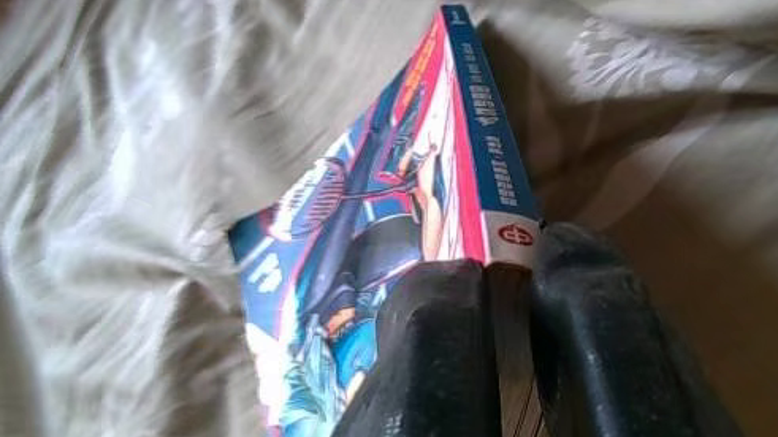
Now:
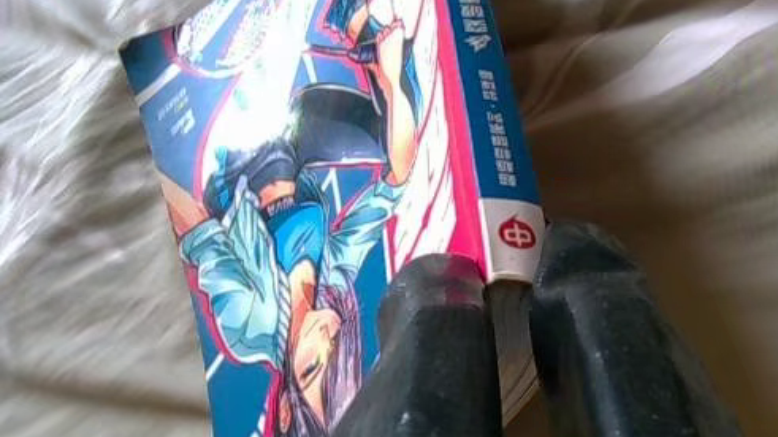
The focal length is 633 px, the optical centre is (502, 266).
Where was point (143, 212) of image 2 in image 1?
[223, 414]
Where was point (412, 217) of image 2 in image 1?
hidden
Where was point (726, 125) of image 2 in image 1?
[681, 229]
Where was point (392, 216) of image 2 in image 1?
hidden
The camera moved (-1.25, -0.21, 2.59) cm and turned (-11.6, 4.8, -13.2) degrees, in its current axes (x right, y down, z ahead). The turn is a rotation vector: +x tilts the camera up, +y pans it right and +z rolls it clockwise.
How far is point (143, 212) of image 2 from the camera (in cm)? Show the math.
In image 1: (223, 414)
Lens distortion: small
Corrected for the turn = (223, 414) rotated by (11.6, -4.8, 13.2) degrees = (150, 213)
Shift in x = 150 - 143 = 7 px, too small to triangulate
Estimated depth ≈ 22.9 cm
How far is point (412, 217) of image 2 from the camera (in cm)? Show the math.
In image 1: hidden, so can't triangulate
Estimated depth ≈ 13.7 cm
